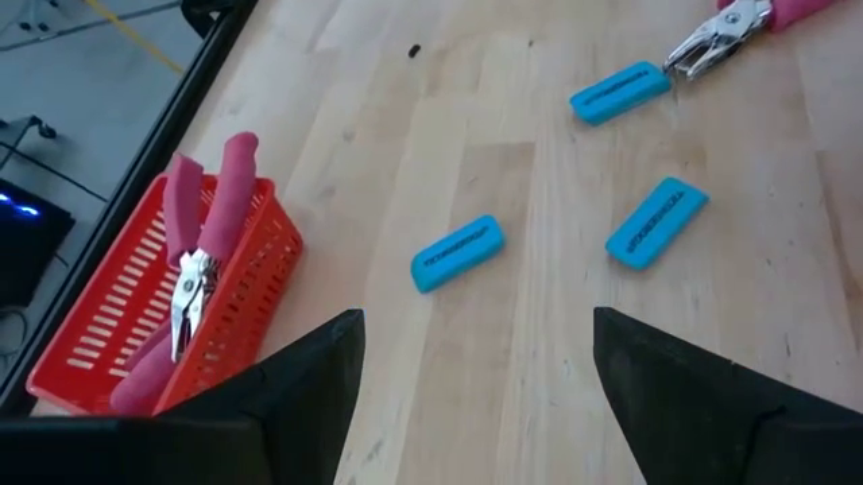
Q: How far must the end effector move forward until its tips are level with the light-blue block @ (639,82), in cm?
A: around 17.7cm
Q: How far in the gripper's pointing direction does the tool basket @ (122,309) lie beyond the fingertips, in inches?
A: around 6.1in
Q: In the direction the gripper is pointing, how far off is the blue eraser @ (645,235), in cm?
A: around 10.6cm
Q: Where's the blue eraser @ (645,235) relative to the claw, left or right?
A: right
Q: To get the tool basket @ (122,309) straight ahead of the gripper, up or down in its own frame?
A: down
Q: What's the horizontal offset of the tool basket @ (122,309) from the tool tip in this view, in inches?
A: 8.5in to the left
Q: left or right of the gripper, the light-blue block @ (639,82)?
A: right
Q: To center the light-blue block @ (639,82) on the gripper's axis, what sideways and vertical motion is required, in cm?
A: 10.9cm to the right and 5.9cm up
